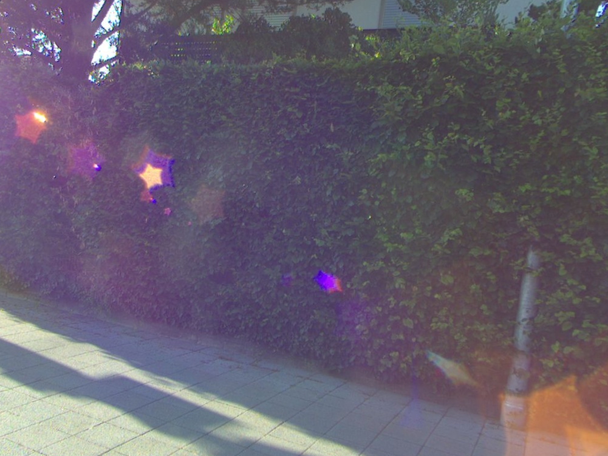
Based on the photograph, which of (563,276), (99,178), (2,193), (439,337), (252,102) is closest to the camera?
(563,276)

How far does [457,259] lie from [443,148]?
2.98 ft

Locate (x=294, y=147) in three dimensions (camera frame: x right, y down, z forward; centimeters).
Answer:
(-10, -74, 574)

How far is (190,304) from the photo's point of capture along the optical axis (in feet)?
20.8

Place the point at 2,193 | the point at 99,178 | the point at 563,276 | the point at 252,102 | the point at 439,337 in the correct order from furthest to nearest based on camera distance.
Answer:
the point at 2,193 > the point at 99,178 > the point at 252,102 > the point at 439,337 > the point at 563,276

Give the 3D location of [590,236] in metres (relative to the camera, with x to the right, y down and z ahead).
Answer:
(2.13, 0.07, 4.92)

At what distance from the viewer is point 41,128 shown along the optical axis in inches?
268

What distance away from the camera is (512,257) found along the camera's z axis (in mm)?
5136

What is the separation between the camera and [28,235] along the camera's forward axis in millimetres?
6925

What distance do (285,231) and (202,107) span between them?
1565 millimetres

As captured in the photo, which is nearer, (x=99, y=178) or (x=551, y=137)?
(x=551, y=137)

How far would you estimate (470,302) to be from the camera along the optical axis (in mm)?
5248

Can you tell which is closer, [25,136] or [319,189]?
[319,189]

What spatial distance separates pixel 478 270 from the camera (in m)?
5.19

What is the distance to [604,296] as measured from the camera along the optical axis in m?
4.81

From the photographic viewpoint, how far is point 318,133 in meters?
5.60

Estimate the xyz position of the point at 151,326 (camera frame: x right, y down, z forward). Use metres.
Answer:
(-1.70, 1.06, 6.51)

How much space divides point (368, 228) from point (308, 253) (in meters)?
0.63

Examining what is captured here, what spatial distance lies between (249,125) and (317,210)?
1067mm

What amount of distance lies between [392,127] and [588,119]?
4.69 ft

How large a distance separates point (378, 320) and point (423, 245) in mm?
775

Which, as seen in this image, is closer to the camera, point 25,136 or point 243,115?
point 243,115

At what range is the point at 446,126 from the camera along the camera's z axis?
5225 millimetres
